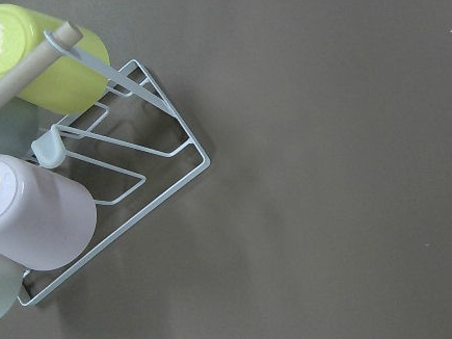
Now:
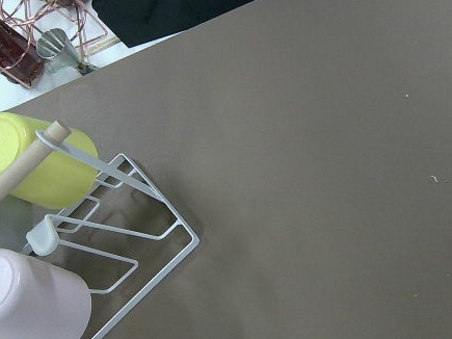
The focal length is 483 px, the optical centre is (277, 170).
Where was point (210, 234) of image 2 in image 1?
[222, 157]
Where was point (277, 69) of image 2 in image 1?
out of view
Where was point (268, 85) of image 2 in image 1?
[300, 1]
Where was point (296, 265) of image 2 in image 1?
[308, 200]
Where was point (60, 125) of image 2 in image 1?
[71, 26]
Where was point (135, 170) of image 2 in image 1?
[148, 79]
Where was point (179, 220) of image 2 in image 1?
[190, 139]
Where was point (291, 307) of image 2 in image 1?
[298, 240]
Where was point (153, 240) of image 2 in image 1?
[162, 157]
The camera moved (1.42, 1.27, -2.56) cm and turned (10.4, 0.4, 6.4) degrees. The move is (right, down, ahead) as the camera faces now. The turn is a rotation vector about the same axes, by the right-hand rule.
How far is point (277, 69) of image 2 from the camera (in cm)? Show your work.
In image 1: out of view, so can't triangulate
Depth ~ 50.8 cm
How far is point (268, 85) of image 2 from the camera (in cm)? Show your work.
In image 1: (300, 1)
Lens distortion: small
Without the rotation = (300, 1) rotated by (-10.4, -0.4, -6.4) degrees = (282, 93)
Shift in x = 282 - 268 = 14 px
Pixels from centre = 282 - 277 = 5 px
Depth = (focal length * move right - pixels from centre * move ahead) / shift = (483 * 1.42 - 5 * (-2.56)) / 14 = (685.86 - (-12.8)) / 14 = 698.66 / 14 = 49.9 cm
